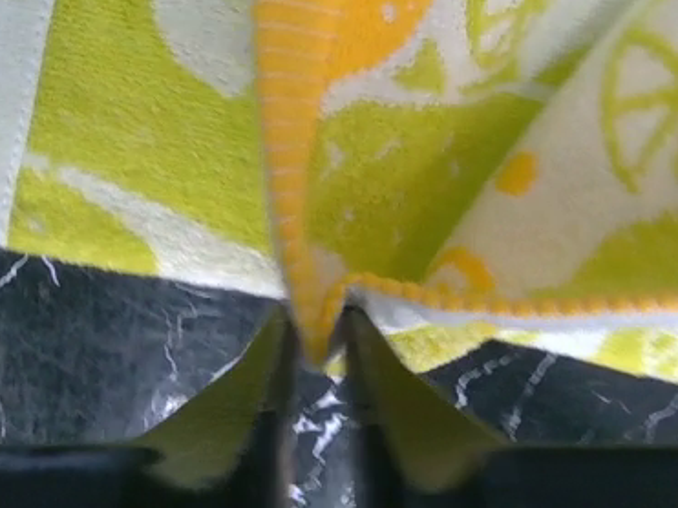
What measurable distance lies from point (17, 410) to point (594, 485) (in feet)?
0.673

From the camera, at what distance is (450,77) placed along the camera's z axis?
169mm

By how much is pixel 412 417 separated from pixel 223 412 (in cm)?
2.4

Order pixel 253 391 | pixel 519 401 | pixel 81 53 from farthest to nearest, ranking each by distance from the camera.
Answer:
1. pixel 519 401
2. pixel 81 53
3. pixel 253 391

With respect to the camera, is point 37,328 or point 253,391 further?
point 37,328

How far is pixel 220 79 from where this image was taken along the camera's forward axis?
164mm

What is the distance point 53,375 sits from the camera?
0.203m

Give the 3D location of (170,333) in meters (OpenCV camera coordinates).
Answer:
(-0.048, 0.023, 0.204)

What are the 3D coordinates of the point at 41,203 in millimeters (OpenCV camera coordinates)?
(-71, -12, 169)

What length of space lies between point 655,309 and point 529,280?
0.028 metres

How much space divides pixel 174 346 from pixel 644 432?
17.2 cm

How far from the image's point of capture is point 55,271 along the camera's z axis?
7.37 inches

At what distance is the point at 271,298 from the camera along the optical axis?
204 mm

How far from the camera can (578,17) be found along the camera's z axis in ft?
0.550

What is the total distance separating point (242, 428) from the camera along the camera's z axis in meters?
0.087

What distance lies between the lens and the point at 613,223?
170mm

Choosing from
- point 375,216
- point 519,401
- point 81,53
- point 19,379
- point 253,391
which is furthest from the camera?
point 519,401

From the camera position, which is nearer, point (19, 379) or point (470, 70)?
point (470, 70)

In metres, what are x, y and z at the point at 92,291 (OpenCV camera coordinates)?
(-0.067, 0.010, 0.192)

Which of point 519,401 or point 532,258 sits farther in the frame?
point 519,401

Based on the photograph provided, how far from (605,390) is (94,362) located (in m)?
0.168

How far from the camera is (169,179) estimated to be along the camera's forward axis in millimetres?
173

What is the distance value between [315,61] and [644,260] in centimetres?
8.7
